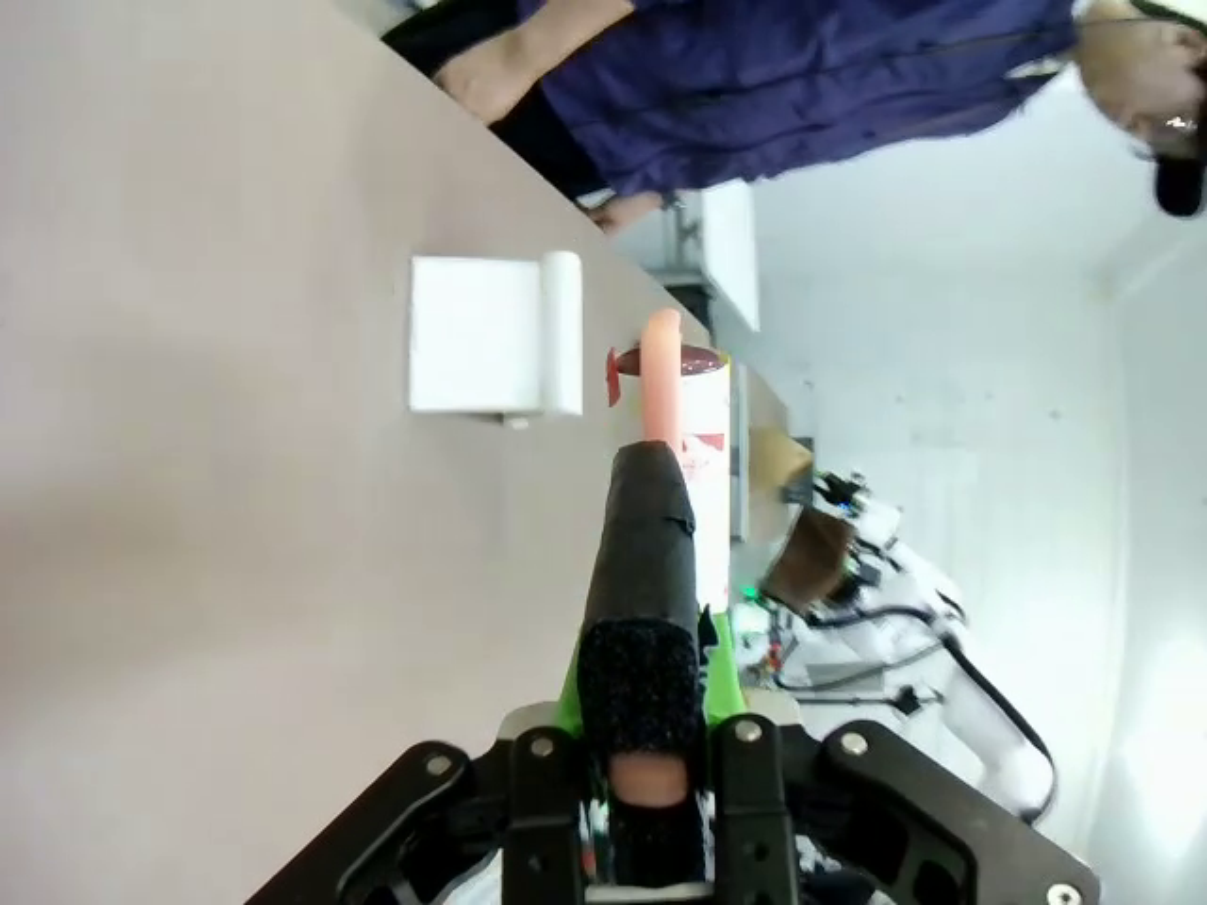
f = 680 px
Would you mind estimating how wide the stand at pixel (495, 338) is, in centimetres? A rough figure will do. about 11 centimetres
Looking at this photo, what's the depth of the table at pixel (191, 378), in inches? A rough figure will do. about 11 inches
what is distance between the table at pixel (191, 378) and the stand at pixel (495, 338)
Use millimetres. about 211 millimetres
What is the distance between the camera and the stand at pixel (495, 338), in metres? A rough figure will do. about 0.44 metres
